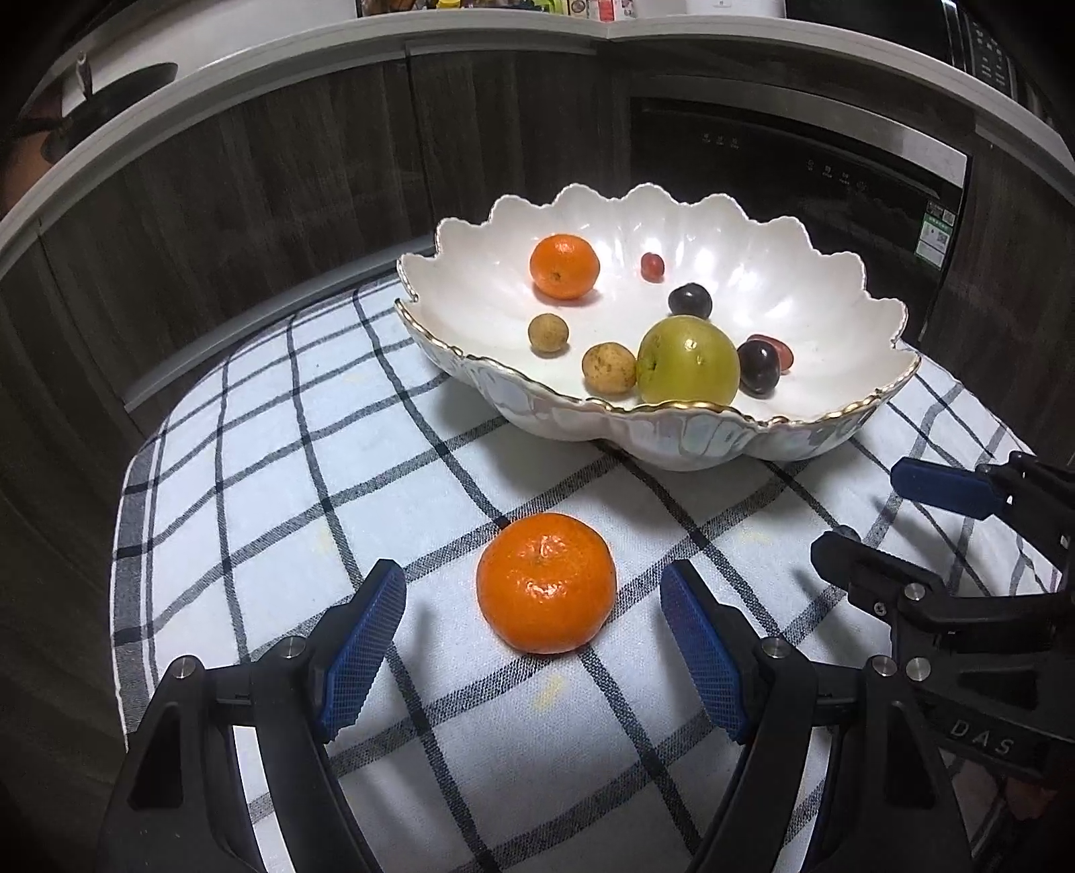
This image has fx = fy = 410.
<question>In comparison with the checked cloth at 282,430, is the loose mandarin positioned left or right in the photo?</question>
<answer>right</answer>
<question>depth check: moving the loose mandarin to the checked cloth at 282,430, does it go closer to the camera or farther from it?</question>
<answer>farther</answer>
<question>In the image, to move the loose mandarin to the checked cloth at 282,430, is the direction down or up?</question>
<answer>up</answer>
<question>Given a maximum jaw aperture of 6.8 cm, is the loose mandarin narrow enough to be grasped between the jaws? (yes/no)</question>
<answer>yes</answer>
